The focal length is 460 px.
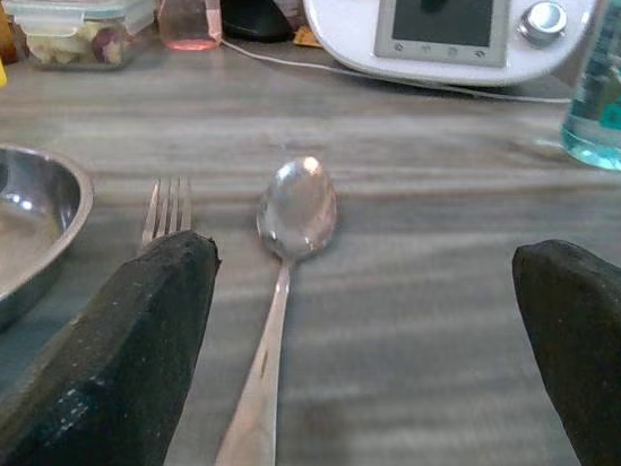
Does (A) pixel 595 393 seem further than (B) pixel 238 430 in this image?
No

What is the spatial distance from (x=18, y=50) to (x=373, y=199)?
43.8 centimetres

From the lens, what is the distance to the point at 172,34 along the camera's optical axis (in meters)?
0.557

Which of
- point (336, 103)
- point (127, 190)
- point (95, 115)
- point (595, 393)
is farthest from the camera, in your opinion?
point (336, 103)

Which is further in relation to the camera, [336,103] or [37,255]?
[336,103]

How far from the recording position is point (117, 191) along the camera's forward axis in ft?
0.905

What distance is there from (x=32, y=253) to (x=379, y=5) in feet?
1.256

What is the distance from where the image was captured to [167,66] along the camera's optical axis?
1.635 ft

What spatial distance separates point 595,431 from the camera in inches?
2.82

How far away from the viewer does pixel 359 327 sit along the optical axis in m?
0.195

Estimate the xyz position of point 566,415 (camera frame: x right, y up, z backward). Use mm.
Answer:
(45, -32, -80)

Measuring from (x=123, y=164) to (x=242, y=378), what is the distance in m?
0.194

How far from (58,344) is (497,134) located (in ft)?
1.237

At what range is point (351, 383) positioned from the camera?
17.2cm

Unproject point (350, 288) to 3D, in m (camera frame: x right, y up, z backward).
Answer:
(0.019, -0.026, -0.214)

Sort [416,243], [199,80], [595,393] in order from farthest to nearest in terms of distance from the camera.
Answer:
[199,80], [416,243], [595,393]

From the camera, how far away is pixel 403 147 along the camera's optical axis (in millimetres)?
344

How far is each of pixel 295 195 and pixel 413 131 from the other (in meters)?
0.173

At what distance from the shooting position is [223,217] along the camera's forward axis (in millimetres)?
259

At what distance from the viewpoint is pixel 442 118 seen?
1.312 feet

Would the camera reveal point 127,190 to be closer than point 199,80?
Yes

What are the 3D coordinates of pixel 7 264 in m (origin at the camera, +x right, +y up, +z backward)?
(-0.137, -0.014, -0.211)

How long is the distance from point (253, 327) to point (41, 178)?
0.138 meters
